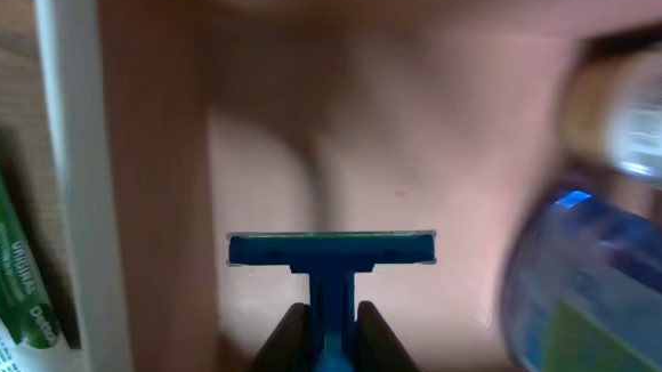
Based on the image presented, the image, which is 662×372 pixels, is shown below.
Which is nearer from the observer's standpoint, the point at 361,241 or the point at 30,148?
the point at 361,241

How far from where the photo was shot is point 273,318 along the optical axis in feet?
0.518

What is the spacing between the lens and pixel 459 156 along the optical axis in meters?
0.150

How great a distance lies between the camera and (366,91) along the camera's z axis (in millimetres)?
140

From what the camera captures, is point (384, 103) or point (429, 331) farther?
point (429, 331)

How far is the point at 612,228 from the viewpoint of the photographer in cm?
13.0

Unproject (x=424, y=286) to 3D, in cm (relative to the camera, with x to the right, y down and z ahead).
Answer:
(4.1, 4.4, 16.3)

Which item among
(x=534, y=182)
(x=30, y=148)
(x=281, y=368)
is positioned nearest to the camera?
(x=281, y=368)

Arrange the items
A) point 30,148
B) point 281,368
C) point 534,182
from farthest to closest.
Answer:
point 534,182 → point 30,148 → point 281,368

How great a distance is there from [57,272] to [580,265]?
0.196 m

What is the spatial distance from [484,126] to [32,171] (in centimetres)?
17.2

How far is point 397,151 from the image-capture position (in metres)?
0.147

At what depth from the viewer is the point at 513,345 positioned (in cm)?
16.3

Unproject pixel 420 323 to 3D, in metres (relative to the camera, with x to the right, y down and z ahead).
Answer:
(0.041, 0.062, 0.168)

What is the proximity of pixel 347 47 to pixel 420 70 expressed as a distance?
29 mm

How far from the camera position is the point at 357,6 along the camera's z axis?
5.14 inches

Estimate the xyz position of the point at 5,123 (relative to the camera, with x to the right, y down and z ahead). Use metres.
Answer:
(-0.115, -0.022, 0.127)

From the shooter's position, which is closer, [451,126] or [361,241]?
[361,241]

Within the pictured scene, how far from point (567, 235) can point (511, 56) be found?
0.235 feet

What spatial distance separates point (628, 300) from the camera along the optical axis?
0.360ft

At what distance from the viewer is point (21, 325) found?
0.403 ft

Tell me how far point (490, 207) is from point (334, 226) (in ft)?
0.218

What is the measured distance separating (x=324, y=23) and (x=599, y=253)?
0.406ft
